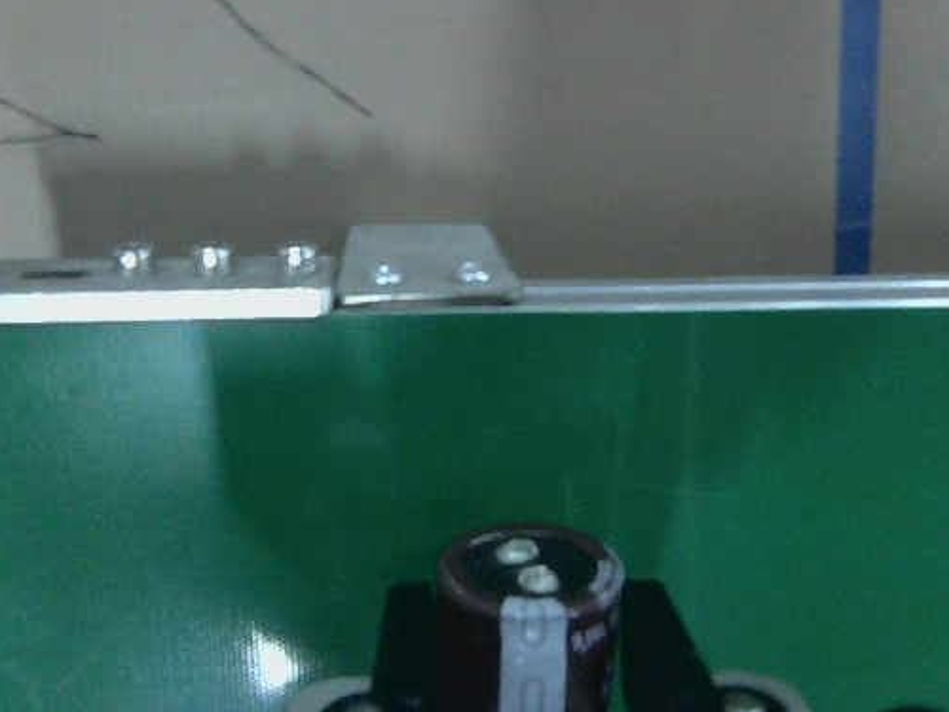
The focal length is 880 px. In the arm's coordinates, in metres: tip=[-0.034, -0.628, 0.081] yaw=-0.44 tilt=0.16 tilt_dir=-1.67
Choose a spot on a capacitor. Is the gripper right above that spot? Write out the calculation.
Capacitor: at (513, 591)
Where the gripper would land: (524, 635)
Offset right in the image ≈ -0.005 m
Offset up in the image ≈ 0.022 m
Image right, in the arm's axes = (cos(yaw), sin(yaw)) = (cos(-0.44), sin(-0.44)) = (0.905, -0.426)
Image up, in the arm's axes = (-sin(yaw), cos(yaw)) = (0.426, 0.905)
Move = offset right × image right + offset up × image up = -0.005 × (0.905, -0.426) + 0.022 × (0.426, 0.905) = (0.005, 0.022) m
New position = tip + move = (-0.034, -0.628) + (0.005, 0.022) = (-0.029, -0.606) m
Distance to move = √(0.005² + 0.022²) = 0.023 m
Lined up (within 0.02 m)? 0.023 ≥ 0.02, so no
